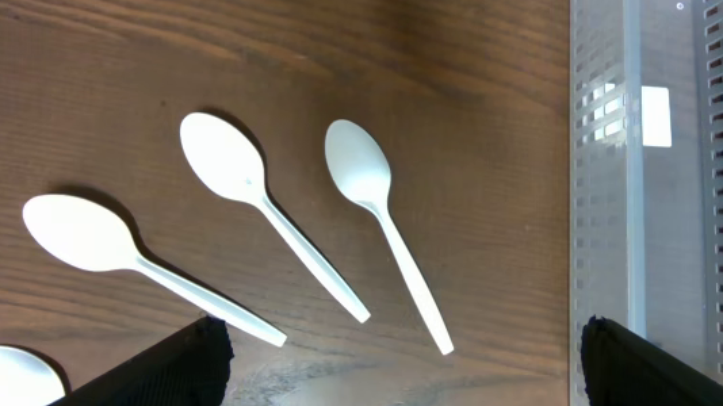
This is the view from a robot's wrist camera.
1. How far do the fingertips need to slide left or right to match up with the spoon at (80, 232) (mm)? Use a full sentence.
Seen from the wrist camera, the spoon at (80, 232) is offset from the fingertips by 193 mm left.
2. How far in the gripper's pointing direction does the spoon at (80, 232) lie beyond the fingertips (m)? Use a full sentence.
Along the gripper's pointing direction, the spoon at (80, 232) lies ahead of the fingertips by 0.152 m.
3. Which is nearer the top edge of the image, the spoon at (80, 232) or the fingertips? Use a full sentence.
The spoon at (80, 232) is closer to the top edge than the fingertips.
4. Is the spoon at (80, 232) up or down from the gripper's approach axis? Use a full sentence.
In gripper coordinates, the vertical direction toward the spoon at (80, 232) is down.
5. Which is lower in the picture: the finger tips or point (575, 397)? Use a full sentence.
In the picture, point (575, 397) appears lower than the finger tips.
